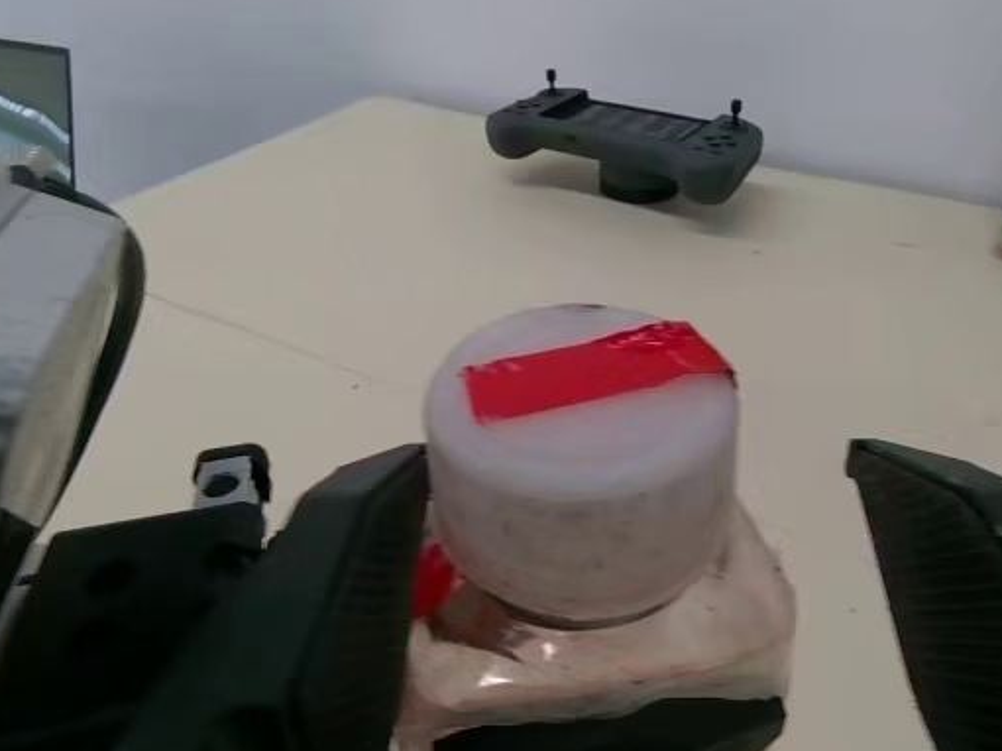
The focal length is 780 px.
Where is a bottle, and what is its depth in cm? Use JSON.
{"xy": [621, 590], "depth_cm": 9.0}
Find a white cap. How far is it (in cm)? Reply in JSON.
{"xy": [582, 512], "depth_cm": 8.2}
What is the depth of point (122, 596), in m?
0.099
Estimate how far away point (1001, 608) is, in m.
0.069
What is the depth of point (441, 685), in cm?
9.5
